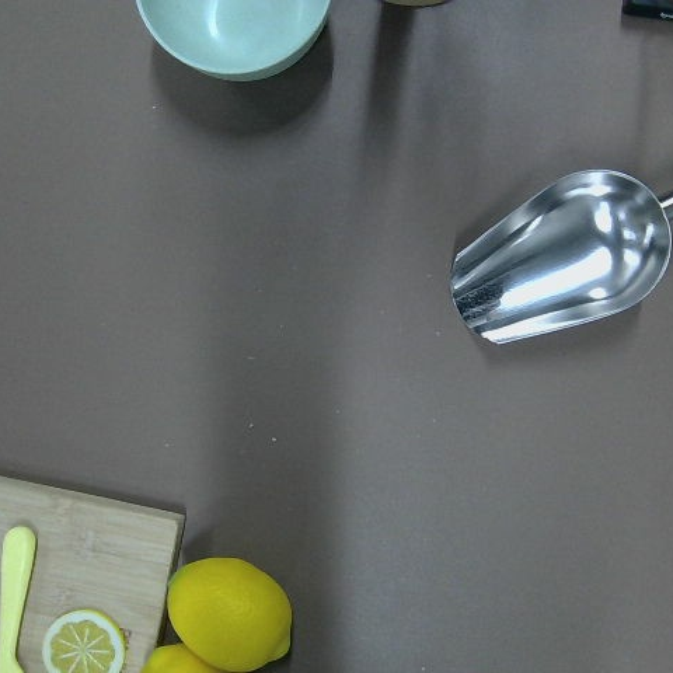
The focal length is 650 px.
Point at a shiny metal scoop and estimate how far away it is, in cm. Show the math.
Location: (558, 255)
Endpoints: (609, 170), (649, 292)
Size in pixels = √((649 - 609)² + (292 - 170)²) = 128 px
Actual size ≈ 8.6 cm
Distance from the camera = focal length × actual size / size in pixels = 650 × 8.6 / 128 = 43.7 cm
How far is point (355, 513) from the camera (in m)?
0.474
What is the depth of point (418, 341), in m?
0.475
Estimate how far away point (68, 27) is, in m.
0.487
